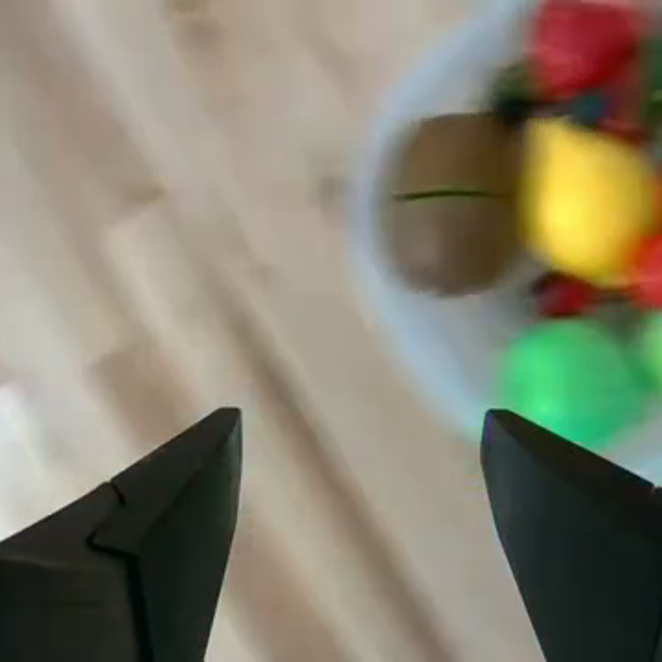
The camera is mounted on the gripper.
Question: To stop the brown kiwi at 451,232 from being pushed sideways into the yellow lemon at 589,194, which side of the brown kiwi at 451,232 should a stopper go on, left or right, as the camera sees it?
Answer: right

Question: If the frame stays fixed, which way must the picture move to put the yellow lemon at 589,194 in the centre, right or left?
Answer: left

